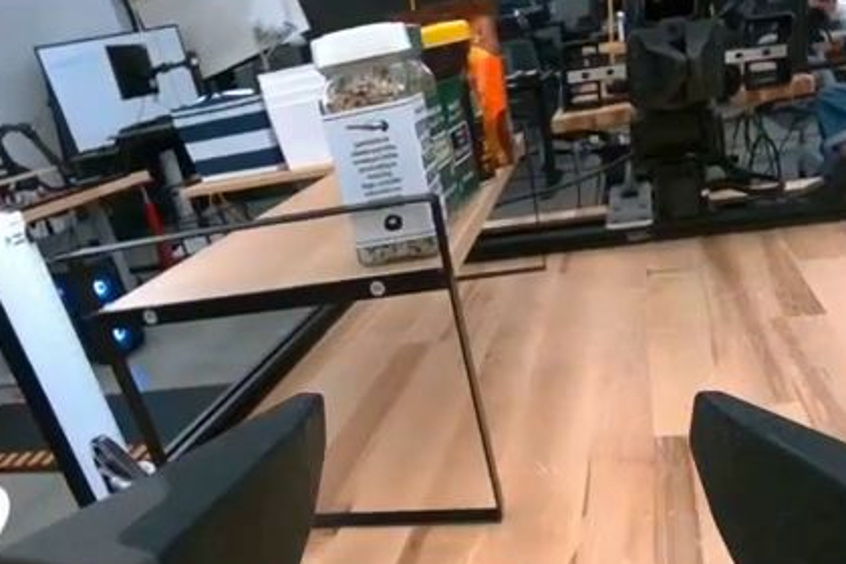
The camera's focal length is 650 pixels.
Do we move right or left to line up with the jar @ (x=379, y=87)?
left
Along the gripper's forward direction, how far do the fingertips have left to the jar @ (x=379, y=87) in m?
0.212
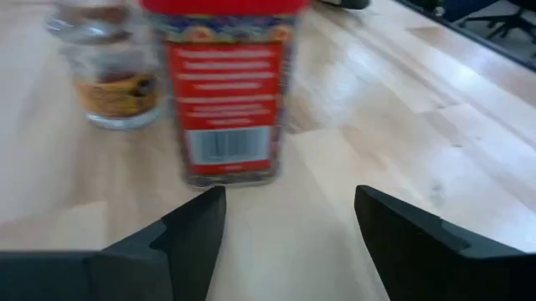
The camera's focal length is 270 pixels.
Do we move right or left to line up with the jar @ (x=106, y=55)?
left
Along the gripper's forward direction, how far do the fingertips have left to the jar @ (x=106, y=55) in m?
0.028
